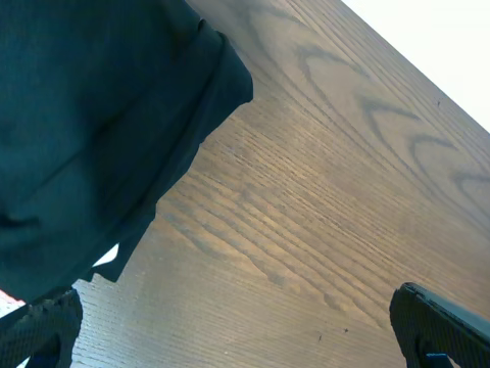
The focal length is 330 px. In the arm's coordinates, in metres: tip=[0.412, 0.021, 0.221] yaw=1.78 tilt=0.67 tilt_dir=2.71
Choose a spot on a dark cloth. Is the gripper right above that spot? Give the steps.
Dark cloth: at (72, 93)
Going straight down, the gripper lands at: (129, 236)
Gap right in the picture ≈ -0.049 m
Gap up in the picture ≈ 0.094 m
Picture right, in the arm's axes = (cos(yaw), sin(yaw)) = (cos(1.78), sin(1.78)) = (-0.208, 0.978)
Picture up, in the arm's axes = (-sin(yaw), cos(yaw)) = (-0.978, -0.208)
Move = gap right × picture right + gap up × picture up = -0.049 × (-0.208, 0.978) + 0.094 × (-0.978, -0.208) = (-0.082, -0.067) m
New position = tip + move = (0.412, 0.021) + (-0.082, -0.067) = (0.330, -0.046) m
Length of the move = √((-0.082)² + (-0.067)²) = 0.106 m
Lined up (within 0.02 m)? 0.106 ≥ 0.02, so no
